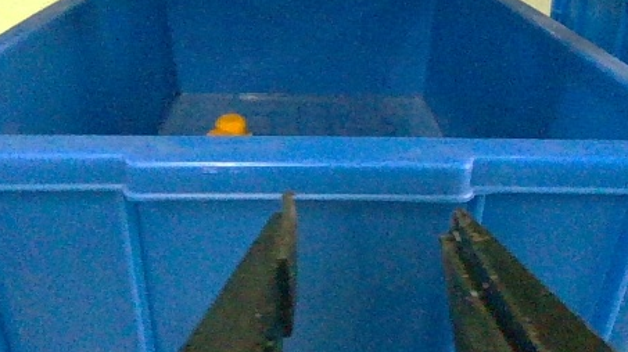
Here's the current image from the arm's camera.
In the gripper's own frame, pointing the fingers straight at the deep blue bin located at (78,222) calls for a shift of 10.0 cm left and 7.4 cm down.
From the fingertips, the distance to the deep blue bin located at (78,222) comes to 15.1 cm.
